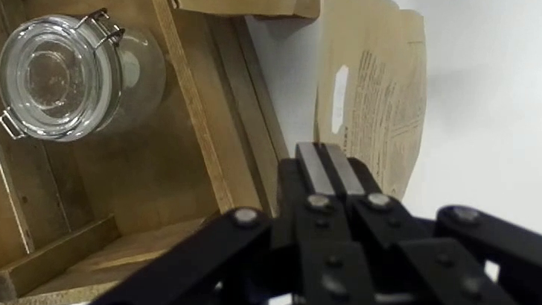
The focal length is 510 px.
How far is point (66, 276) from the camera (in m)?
0.39
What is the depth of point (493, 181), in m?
0.38
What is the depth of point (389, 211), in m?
0.13
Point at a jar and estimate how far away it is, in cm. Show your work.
Location: (80, 65)
Edges: (73, 17), (87, 135)
Size in pixels = sqrt((87 - 73)^2 + (135 - 17)^2) = 119 px
True size: about 8.7 cm
Depth = focal length * true size / size in pixels = 510 * 8.7 / 119 = 37.3 cm
